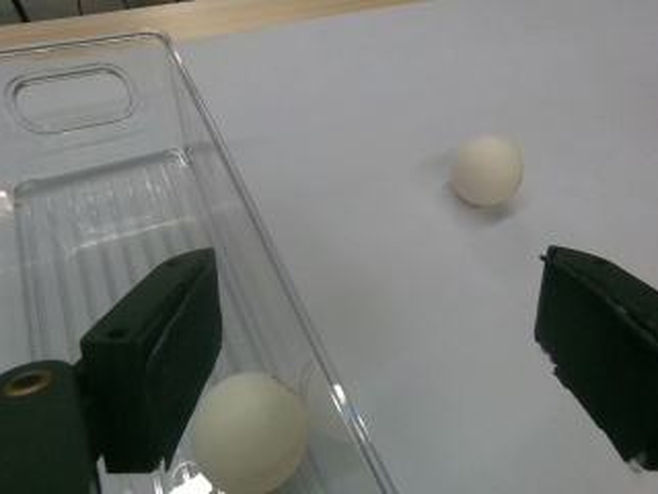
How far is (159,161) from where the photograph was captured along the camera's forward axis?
0.865 ft

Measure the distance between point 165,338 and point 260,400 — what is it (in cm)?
8.8

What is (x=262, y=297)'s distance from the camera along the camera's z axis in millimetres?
217

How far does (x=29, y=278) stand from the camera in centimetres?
21.3

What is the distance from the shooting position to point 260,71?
1.071 ft

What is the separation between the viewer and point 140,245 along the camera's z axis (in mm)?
229

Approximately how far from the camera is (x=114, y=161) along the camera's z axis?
26.1 cm

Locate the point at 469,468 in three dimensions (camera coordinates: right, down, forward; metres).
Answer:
(0.057, 0.090, 0.179)

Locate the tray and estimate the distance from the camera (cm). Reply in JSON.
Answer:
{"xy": [239, 206], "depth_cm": 24.9}

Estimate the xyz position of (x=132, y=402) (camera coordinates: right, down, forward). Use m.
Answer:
(-0.028, 0.022, 0.064)

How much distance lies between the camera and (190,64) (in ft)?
1.066

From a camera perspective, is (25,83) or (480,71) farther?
(480,71)

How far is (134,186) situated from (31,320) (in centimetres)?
8.7

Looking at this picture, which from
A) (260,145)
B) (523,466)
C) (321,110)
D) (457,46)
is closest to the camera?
(523,466)

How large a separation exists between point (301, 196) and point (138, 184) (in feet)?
0.301

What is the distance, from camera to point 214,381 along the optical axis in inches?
7.51

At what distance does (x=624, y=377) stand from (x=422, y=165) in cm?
22.5

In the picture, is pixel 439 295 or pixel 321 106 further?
pixel 321 106
